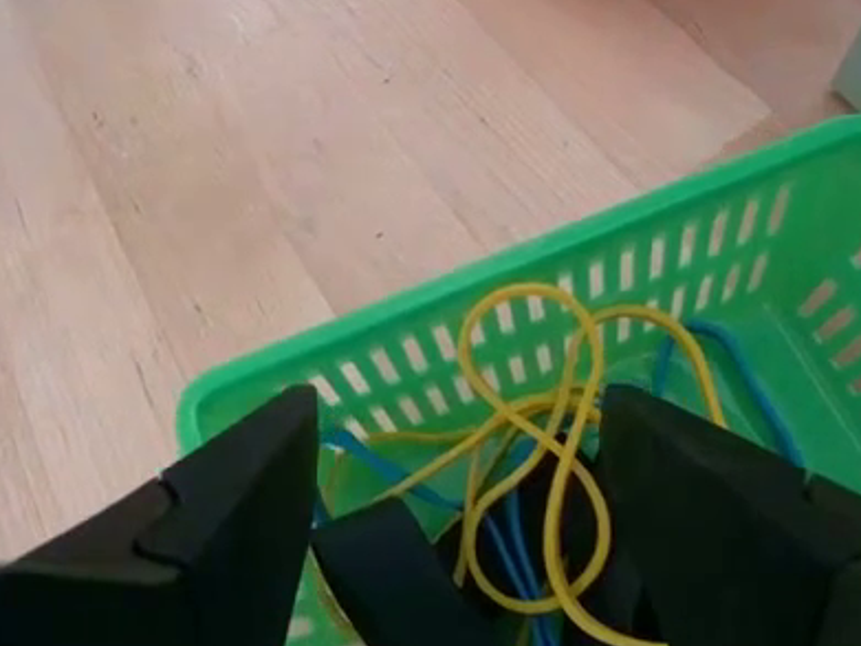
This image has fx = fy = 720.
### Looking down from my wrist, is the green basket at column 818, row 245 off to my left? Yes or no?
No.

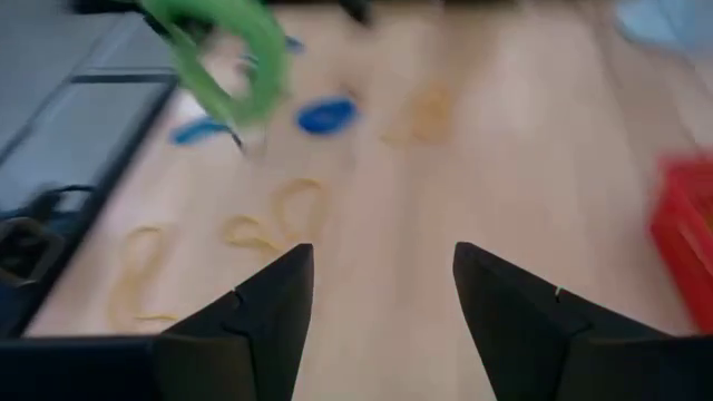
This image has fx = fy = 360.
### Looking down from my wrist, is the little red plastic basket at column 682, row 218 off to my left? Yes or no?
No.

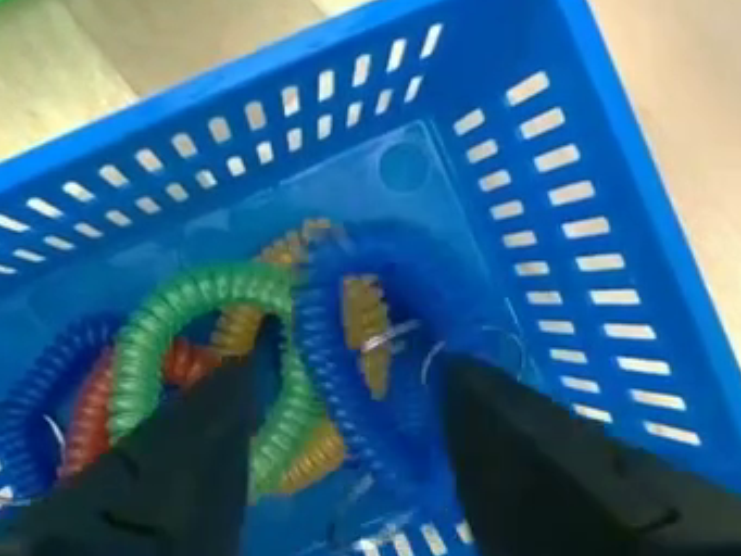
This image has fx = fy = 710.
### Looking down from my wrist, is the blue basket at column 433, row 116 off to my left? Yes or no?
No.

